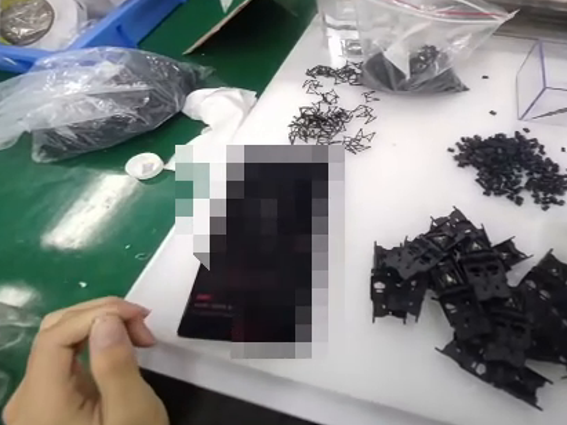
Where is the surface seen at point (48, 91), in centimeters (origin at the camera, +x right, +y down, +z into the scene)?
(-21.1, -14.2, 39.9)

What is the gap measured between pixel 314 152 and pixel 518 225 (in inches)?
6.65

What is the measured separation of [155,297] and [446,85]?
11.85 inches

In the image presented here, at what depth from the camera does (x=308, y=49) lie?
44.1 cm

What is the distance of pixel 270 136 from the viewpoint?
0.375m

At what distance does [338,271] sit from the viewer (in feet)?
1.098

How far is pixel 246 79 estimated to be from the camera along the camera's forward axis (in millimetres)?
516

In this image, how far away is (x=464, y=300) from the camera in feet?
0.975

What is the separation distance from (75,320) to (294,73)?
12.18 inches

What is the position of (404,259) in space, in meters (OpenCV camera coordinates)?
(0.077, 0.038, 0.303)

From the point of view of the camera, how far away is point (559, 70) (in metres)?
0.358

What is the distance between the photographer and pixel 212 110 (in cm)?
42.1

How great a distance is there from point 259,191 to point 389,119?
13.5 cm

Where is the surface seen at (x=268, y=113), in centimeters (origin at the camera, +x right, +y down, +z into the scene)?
(-1.6, -11.4, 38.6)

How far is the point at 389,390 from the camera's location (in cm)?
29.9

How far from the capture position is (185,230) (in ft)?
1.133
